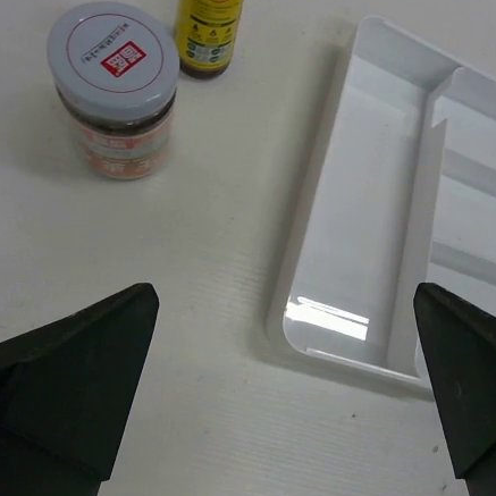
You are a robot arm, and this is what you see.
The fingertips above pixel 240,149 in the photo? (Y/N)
N.
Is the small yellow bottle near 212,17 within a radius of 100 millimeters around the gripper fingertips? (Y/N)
N.
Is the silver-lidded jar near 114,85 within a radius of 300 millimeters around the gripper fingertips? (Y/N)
Y.
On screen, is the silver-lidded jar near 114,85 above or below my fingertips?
Above.
